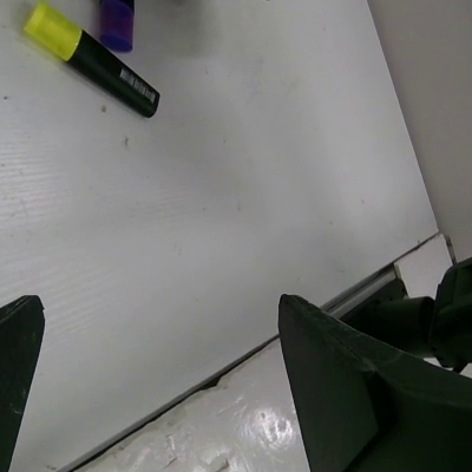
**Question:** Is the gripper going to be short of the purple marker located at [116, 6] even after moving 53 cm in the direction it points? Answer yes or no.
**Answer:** No

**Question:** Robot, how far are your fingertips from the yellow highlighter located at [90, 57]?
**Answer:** 22.1 cm

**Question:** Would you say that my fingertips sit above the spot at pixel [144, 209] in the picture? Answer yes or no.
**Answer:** No

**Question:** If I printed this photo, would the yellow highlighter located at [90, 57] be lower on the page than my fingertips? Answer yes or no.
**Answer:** No

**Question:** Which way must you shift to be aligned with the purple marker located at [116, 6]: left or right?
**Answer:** Left

